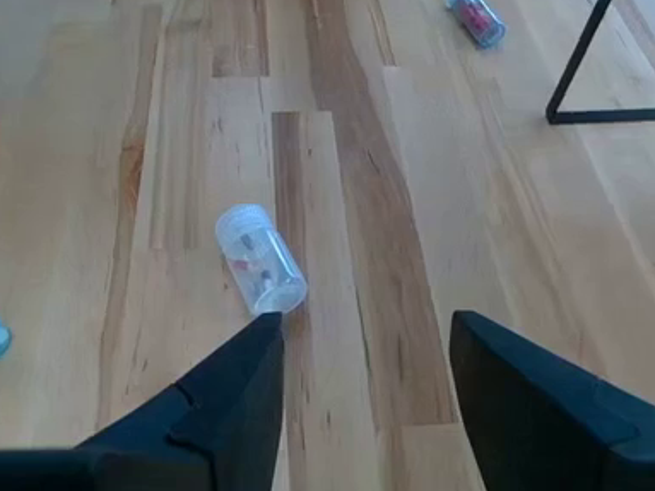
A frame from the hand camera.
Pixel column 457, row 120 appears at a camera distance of 40.5 cm.
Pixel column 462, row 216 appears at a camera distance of 35.7 cm.
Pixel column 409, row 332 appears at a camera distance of 31.1 cm.
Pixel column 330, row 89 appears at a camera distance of 41.7 cm.
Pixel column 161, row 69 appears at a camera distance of 42.2 cm.
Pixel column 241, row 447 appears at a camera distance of 7.1 cm.
